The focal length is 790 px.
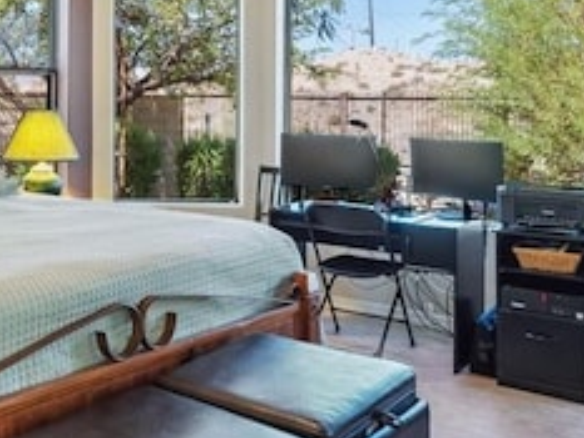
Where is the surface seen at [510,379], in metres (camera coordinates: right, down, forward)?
(0.87, 0.65, 3.83)

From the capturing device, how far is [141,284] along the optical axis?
7.36 feet

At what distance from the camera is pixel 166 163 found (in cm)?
507

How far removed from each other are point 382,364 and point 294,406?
0.46 metres

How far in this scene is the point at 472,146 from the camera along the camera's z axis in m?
4.27

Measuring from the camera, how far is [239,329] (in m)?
2.65

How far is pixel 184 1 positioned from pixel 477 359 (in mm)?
2646

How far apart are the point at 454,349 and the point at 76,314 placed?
95.6 inches

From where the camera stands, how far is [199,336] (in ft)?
8.17

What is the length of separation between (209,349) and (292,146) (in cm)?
229

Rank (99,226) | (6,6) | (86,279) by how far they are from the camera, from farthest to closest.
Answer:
(6,6) > (99,226) > (86,279)

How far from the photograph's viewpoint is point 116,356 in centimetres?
215

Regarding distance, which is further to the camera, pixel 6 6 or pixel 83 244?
pixel 6 6

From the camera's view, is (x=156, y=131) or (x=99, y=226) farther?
(x=156, y=131)

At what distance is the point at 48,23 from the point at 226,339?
9.18 feet

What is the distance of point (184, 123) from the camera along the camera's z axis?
5.06 metres

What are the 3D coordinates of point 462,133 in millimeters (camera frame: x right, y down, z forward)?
(896, -495, 4715)

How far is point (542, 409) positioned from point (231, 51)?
2.64 m

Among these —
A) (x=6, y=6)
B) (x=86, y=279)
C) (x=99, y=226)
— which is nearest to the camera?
(x=86, y=279)

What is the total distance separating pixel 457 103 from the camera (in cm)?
470

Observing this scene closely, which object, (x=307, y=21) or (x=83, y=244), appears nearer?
(x=83, y=244)

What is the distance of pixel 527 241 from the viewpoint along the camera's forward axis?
3797 mm

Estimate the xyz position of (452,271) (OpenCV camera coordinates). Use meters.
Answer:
(0.72, 0.23, 4.21)
